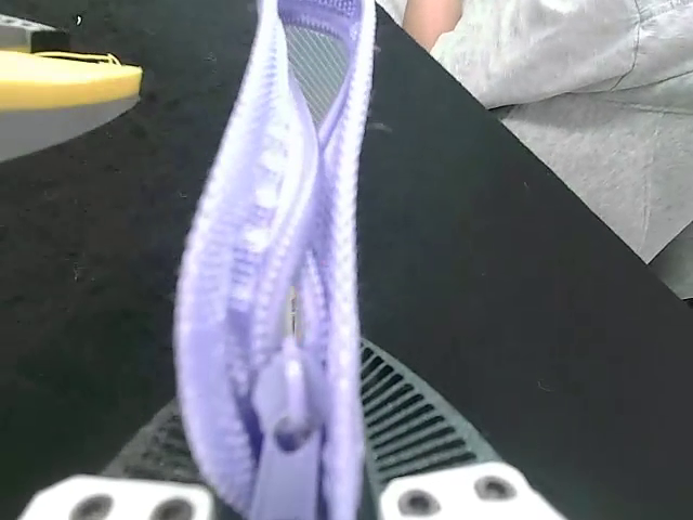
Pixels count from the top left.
the surface at (x=615, y=31) depth value:
16.3 inches
lens-to-surface at (x=587, y=439) distance:
12.5 inches
the surface at (x=480, y=39) depth from viewpoint:
18.4 inches
point-to-point distance the surface at (x=203, y=504)–the surface at (x=500, y=243):
13.0 inches
direct distance the surface at (x=480, y=39)–the surface at (x=444, y=310):
11.3 inches
farthest of the surface at (x=203, y=504) and the surface at (x=500, y=243):
the surface at (x=500, y=243)
the surface at (x=681, y=177) depth:
16.8 inches
estimated depth of the surface at (x=444, y=310):
12.8 inches
